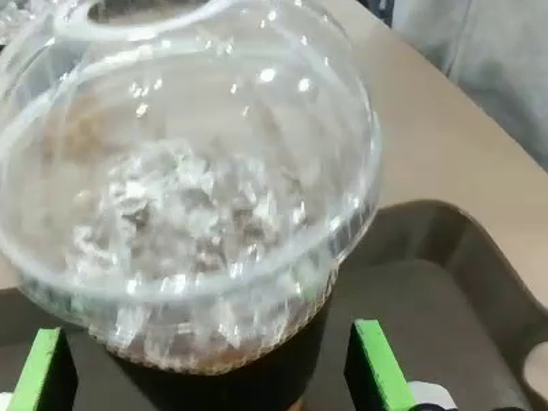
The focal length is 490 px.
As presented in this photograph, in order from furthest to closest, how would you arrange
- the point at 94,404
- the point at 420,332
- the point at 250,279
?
the point at 420,332 > the point at 94,404 > the point at 250,279

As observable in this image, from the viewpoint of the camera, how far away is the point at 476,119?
37.2 centimetres

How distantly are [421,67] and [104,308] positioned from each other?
41.9 centimetres

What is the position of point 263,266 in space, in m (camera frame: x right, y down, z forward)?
(-0.002, 0.010, 0.085)

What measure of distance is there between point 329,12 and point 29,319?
1.522 feet

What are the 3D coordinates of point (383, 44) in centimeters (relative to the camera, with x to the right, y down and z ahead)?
(11.3, -16.4, 47.7)

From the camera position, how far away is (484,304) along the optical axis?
0.24 metres

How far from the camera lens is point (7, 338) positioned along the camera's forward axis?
0.24m

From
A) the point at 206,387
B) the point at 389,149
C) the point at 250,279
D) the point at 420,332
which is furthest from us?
the point at 389,149

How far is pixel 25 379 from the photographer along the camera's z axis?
0.10m

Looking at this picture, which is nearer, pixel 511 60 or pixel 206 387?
pixel 206 387

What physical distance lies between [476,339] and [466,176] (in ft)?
0.43

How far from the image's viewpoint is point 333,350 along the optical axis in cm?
23.1

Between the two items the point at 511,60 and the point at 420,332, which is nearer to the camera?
the point at 420,332

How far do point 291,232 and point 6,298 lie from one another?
208mm

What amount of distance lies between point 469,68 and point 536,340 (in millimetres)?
307

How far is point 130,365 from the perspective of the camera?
0.390ft

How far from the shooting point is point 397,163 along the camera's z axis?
336mm

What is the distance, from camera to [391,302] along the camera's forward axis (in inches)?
9.82

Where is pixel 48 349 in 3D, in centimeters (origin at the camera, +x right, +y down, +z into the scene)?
(-5.6, 3.6, 11.1)

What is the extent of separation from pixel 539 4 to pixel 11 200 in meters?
0.40

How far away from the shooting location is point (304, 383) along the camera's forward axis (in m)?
0.16

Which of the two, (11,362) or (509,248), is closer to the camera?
(11,362)
